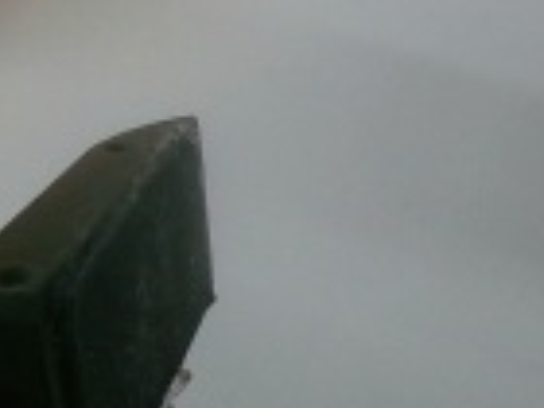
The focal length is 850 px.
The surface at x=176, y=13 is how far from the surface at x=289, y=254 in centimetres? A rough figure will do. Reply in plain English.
Measured in 3D, the distance from the surface at x=289, y=254 to the surface at x=176, y=13 is 6 centimetres.
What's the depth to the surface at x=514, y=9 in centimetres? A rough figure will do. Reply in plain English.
The range from the camera to the surface at x=514, y=9 is 14 centimetres.
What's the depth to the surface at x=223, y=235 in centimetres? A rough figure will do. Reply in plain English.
The surface at x=223, y=235 has a depth from the camera of 15 centimetres.
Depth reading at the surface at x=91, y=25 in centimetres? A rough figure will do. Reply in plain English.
The depth of the surface at x=91, y=25 is 18 centimetres.
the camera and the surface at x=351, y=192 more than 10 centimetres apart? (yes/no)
yes
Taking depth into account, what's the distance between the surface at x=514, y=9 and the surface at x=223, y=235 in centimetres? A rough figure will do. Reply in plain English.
The distance separating the surface at x=514, y=9 and the surface at x=223, y=235 is roughly 7 centimetres.
